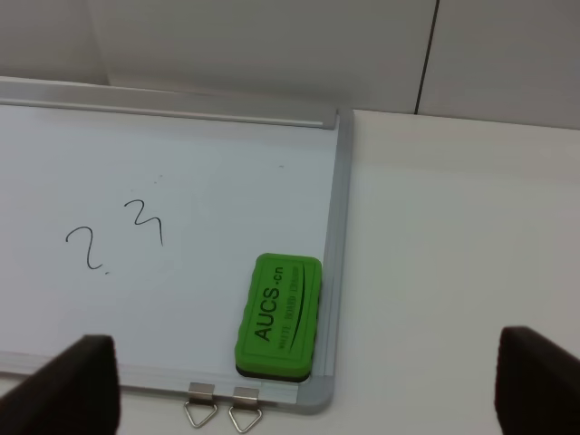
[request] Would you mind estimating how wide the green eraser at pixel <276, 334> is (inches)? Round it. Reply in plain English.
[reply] About 2 in across.
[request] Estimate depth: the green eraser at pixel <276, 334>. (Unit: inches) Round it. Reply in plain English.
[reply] Roughly 16 in.
